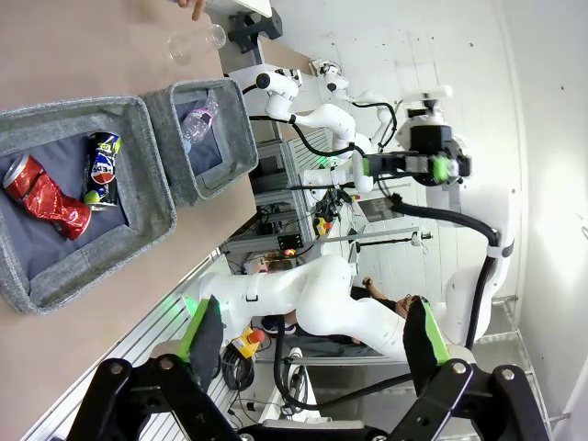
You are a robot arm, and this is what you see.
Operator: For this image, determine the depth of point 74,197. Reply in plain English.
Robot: Looks like 39.8 cm.
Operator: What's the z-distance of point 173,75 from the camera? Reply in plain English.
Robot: Its depth is about 64.0 cm.
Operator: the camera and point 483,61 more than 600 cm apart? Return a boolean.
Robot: false
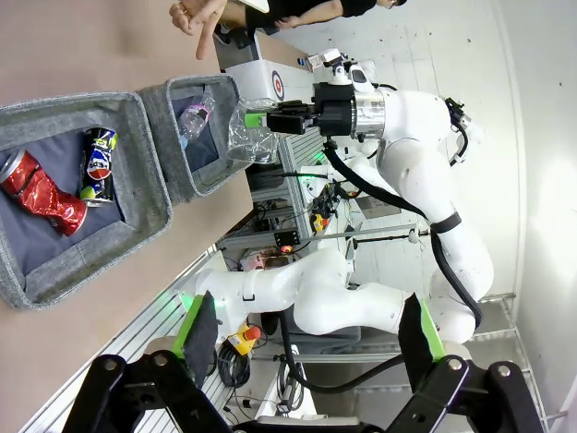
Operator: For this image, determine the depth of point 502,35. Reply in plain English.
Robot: Looks like 269.1 cm.
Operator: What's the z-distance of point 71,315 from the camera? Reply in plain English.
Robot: Its depth is about 38.4 cm.
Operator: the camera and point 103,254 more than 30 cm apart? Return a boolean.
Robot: true
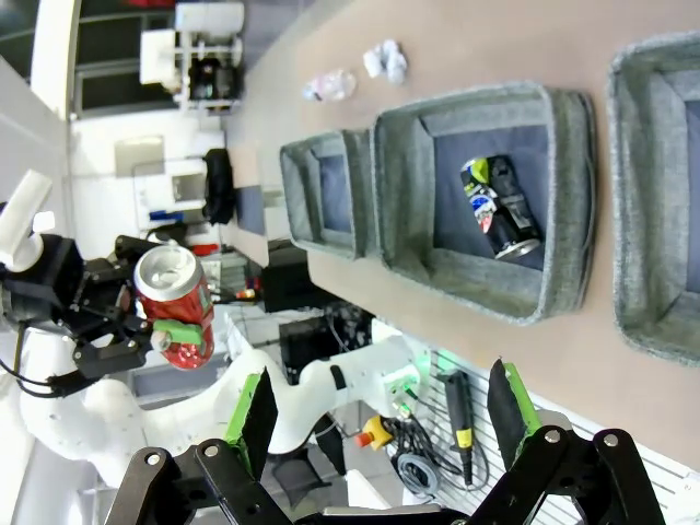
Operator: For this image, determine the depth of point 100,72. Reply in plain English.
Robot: Looks like 456.9 cm.
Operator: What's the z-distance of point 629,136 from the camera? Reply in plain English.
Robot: Its depth is about 22.7 cm.
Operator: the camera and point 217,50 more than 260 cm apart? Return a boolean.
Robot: true
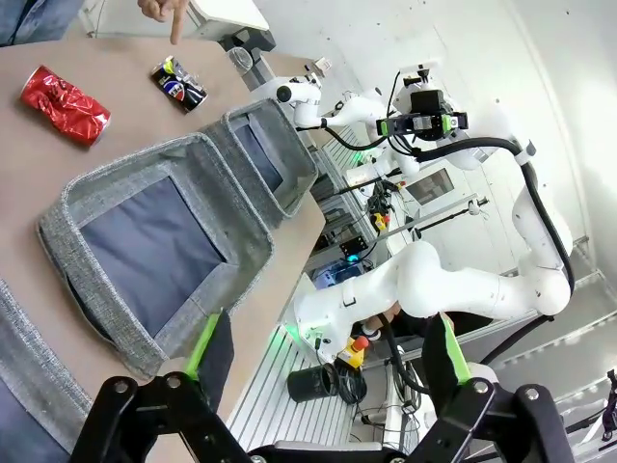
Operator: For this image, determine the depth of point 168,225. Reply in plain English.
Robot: Looks like 46.8 cm.
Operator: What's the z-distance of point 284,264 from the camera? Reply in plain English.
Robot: Its depth is about 71.4 cm.
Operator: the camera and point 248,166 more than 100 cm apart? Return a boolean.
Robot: false
